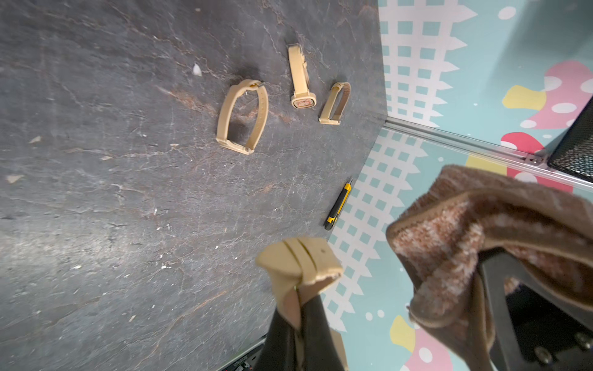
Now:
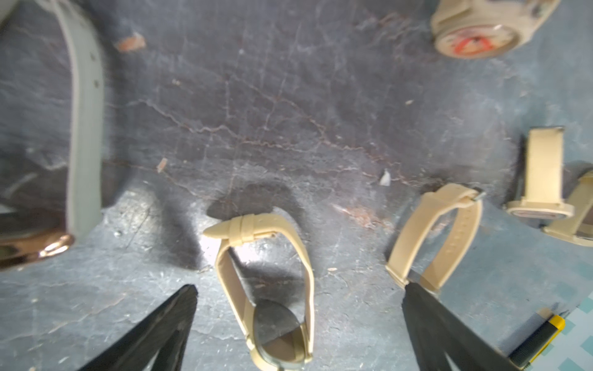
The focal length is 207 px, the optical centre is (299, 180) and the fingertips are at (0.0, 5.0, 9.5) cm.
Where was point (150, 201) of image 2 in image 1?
out of view
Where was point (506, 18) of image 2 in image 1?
out of view
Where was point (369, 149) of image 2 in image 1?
[175, 43]
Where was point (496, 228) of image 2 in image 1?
[292, 119]
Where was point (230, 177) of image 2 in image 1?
[39, 46]
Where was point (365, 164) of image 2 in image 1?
[176, 55]
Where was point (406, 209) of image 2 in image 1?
[221, 97]
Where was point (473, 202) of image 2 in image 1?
[258, 88]
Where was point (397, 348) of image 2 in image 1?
[250, 213]
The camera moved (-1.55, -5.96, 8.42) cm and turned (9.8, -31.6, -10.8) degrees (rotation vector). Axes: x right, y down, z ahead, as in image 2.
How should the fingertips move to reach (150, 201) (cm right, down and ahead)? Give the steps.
Same point in image 1: out of view, so can't triangulate
Depth ~ 8.7 cm
Right of the camera = (x - centre x) * depth / focal length = (150 - 299) * 8.7 / 207 = -6.3 cm
Down from the camera = (y - centre y) * depth / focal length = (201 - 180) * 8.7 / 207 = 0.9 cm
From the fingertips = (right, down, depth) - fingertips = (-6.3, 0.9, 8.7) - (0.0, 5.0, 9.5) = (-6.3, -4.1, -0.8) cm
Between the fingers? no
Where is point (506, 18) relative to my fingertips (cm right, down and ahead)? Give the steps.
Same point in image 1: out of view, so can't triangulate
Depth ~ 7.7 cm
Right of the camera ~ 7.7 cm
Down from the camera ~ -5.6 cm
From the fingertips = (right, down, depth) - fingertips = (7.7, -5.6, 7.7) - (0.0, 5.0, 9.5) = (7.7, -10.6, -1.8) cm
Between the fingers? no
